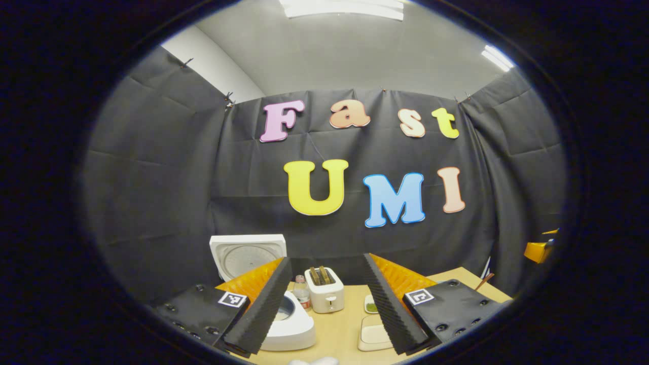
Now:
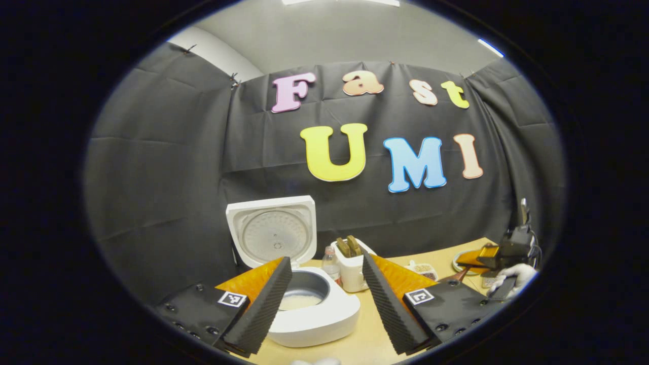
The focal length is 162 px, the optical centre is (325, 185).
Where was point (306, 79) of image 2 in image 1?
[295, 107]
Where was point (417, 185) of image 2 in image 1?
[393, 221]
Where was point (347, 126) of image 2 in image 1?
[329, 162]
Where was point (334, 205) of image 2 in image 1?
[312, 236]
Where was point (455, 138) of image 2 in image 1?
[439, 172]
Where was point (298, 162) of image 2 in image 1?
[281, 195]
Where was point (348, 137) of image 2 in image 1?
[329, 173]
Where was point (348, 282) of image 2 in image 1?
[316, 304]
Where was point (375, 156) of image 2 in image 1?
[354, 192]
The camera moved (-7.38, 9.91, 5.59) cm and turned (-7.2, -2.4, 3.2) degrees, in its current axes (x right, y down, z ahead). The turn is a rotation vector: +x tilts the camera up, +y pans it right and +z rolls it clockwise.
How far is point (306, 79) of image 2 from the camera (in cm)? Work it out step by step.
In image 1: (295, 107)
Lens distortion: too large to triangulate
Estimated depth ≈ 88.3 cm
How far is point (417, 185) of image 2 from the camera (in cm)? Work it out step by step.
In image 1: (393, 221)
Lens distortion: too large to triangulate
Estimated depth ≈ 81.8 cm
